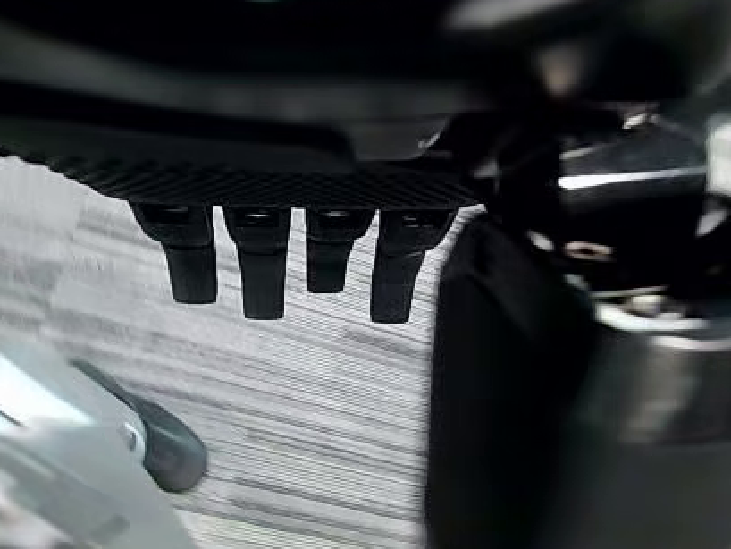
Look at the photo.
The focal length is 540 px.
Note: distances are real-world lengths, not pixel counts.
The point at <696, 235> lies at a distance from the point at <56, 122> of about 8 centimetres.
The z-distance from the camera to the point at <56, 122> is 6 centimetres.
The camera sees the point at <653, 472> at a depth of 8 centimetres.
